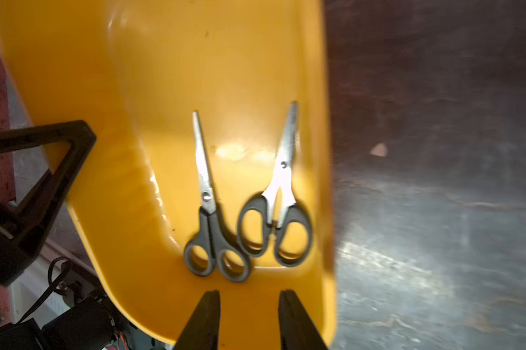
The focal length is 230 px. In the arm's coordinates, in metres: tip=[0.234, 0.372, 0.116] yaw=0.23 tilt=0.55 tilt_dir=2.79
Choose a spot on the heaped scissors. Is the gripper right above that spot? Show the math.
Heaped scissors: pixel (262, 203)
Where the gripper would land: (302, 226)
Gap right in the picture: about -0.032 m
Gap up in the picture: about 0.014 m
Picture right, in the arm's axes = (cos(yaw), sin(yaw)) = (cos(0.23), sin(0.23)) = (0.974, 0.228)
Picture up, in the arm's axes = (-sin(yaw), cos(yaw)) = (-0.228, 0.974)
Move = gap right * picture right + gap up * picture up = -0.032 * (0.974, 0.228) + 0.014 * (-0.228, 0.974) = (-0.034, 0.006) m
Goal = tip + move = (0.234, 0.372) + (-0.034, 0.006) = (0.200, 0.378) m
Length of the move = sqrt((-0.034)^2 + 0.006^2) = 0.035 m
Lined up (within 0.02 m)? 0.035 >= 0.02, so no
